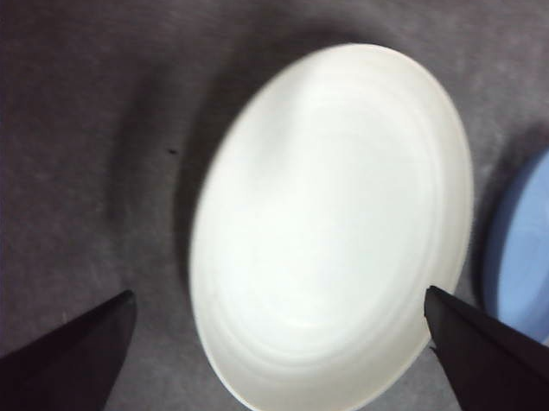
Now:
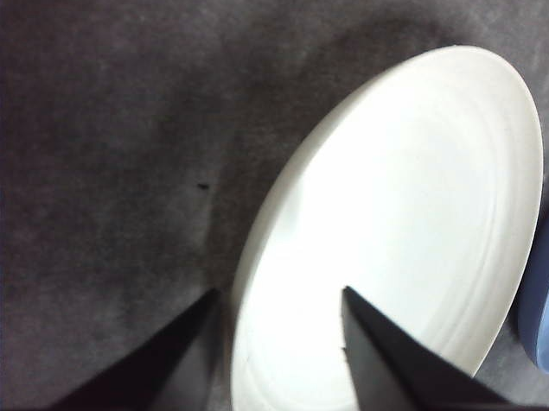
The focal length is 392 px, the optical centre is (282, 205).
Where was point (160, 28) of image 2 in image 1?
[136, 37]
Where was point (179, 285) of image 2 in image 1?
[157, 228]
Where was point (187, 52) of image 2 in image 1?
[156, 53]
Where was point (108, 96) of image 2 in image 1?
[101, 82]
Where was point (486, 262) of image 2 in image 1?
[433, 235]
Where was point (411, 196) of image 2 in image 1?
[351, 171]
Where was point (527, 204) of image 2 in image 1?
[463, 182]
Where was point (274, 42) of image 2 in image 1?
[222, 47]
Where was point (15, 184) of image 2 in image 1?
[37, 140]
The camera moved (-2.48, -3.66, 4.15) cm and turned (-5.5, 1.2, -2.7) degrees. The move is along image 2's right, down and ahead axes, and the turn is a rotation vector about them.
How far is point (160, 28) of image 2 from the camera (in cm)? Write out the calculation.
Same point in image 1: (136, 37)
Lens distortion: small
Corrected for the turn = (136, 37) rotated by (5.5, -1.2, 2.7) degrees = (129, -19)
Shift in y = -19 − 28 = -47 px
Pixels from centre = -19 − 205 = -224 px
Depth = (focal length × move down − pixels from centre × move ahead) ÷ shift = (392 × (-3.66) − (-224) × 4.15) ÷ (-47) = (-1434.72 − (-929.6)) ÷ (-47) = -505.12 ÷ (-47) = 10.7 cm
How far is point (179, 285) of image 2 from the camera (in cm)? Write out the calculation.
Same point in image 1: (157, 228)
Lens distortion: small
Corrected for the turn = (157, 228) rotated by (5.5, -1.2, 2.7) degrees = (148, 184)
Shift in y = 184 − 285 = -101 px
Pixels from centre = 184 − 205 = -21 px
Depth = (focal length × move down − pixels from centre × move ahead) ÷ shift = (392 × (-3.66) − (-21) × 4.15) ÷ (-101) = (-1434.72 − (-87.15)) ÷ (-101) = -1347.57 ÷ (-101) = 13.3 cm
